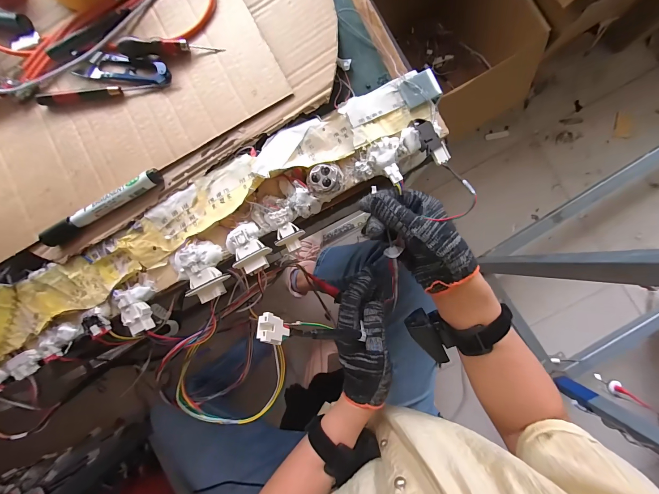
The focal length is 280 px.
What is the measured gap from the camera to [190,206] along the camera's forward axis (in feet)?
0.98

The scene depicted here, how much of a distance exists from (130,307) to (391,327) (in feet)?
1.16

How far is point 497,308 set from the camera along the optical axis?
0.29m

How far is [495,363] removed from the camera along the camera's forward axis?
305 millimetres

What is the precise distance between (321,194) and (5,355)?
1.334 feet

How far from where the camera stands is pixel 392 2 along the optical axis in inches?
39.51

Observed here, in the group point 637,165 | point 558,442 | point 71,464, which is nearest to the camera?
point 558,442

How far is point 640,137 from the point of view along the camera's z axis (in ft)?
3.27

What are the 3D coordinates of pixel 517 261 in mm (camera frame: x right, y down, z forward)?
(434, 34, 647)

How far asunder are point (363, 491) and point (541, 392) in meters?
0.22

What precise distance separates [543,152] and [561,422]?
3.527ft

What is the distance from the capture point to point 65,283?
0.31 metres

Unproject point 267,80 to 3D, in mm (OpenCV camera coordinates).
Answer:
(-67, -181, 304)

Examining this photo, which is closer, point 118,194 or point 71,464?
point 118,194

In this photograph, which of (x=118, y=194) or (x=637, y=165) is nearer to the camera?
(x=118, y=194)

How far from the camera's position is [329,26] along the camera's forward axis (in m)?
0.31

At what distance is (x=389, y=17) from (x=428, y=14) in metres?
0.15

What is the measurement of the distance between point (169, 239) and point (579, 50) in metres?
1.35

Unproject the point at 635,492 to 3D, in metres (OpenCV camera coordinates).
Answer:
(0.230, 0.185, 0.211)

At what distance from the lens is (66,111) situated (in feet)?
1.06

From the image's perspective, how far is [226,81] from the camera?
0.31 metres

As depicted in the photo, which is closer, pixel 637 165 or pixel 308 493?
pixel 308 493

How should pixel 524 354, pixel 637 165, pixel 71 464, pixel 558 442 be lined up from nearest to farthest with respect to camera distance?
pixel 558 442
pixel 524 354
pixel 71 464
pixel 637 165
